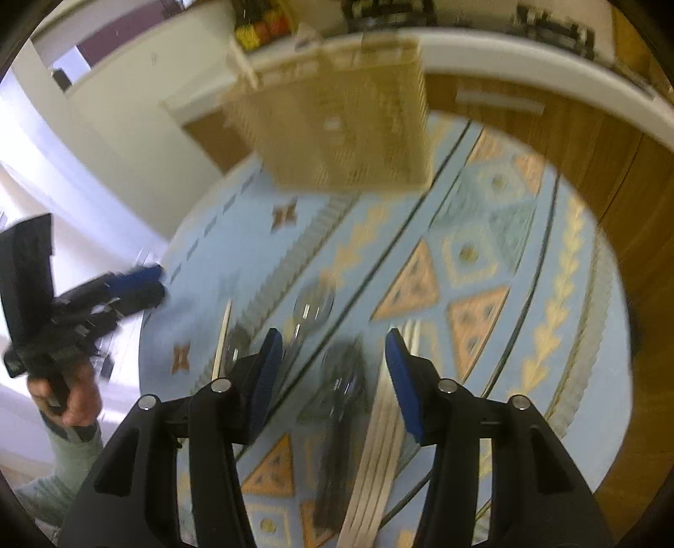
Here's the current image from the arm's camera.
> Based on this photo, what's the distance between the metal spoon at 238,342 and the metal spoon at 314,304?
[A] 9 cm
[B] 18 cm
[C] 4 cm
A
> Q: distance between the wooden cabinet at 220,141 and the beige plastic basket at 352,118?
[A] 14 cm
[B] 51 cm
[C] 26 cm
B
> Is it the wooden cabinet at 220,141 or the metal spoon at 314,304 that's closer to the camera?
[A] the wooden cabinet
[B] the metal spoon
B
